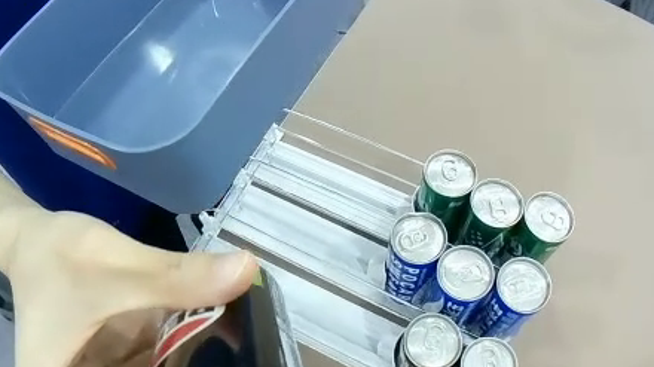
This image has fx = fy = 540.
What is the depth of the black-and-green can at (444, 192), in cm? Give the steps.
Physical span ≈ 4.9 cm
Edges: (419, 184), (467, 200)
Span in the image = √((467 − 419)² + (200 − 184)²) = 51 px
Distance = focal length × physical span / span in the image = 540 × 4.9 / 51 = 51.9 cm
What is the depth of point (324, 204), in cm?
64.3
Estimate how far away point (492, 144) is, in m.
0.649
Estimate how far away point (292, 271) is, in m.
0.618
